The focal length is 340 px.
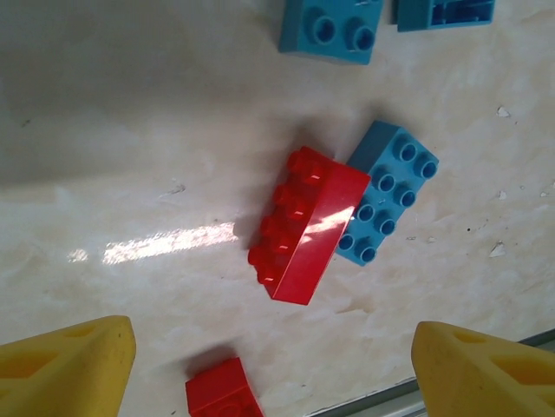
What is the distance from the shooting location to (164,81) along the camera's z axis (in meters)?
0.13

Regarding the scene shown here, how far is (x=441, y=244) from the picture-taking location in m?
0.21

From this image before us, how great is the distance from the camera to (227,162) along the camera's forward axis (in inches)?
5.85

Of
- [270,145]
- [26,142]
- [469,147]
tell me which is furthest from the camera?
[469,147]

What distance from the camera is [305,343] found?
207 millimetres

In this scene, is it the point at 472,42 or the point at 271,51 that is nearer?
the point at 271,51

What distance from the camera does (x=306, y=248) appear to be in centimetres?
14.1

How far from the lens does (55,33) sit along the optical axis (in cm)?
11.3

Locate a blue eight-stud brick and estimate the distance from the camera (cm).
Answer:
(386, 193), 15.9 cm

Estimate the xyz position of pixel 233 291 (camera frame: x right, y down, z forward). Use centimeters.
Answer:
(-2.0, 4.1, 17.6)

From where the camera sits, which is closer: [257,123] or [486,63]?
[257,123]

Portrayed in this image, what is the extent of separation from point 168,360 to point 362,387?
0.471 ft

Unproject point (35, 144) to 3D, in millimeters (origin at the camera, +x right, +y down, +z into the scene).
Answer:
(-86, -24, 123)

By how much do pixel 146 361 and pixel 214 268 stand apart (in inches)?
2.46

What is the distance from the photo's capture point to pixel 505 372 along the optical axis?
68 millimetres

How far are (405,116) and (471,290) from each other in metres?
0.15

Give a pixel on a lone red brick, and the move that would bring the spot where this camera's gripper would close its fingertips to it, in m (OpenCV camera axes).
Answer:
(223, 395), offset (-0.025, 0.058, 0.076)

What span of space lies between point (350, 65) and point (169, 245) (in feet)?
0.37

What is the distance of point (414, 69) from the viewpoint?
0.16 m
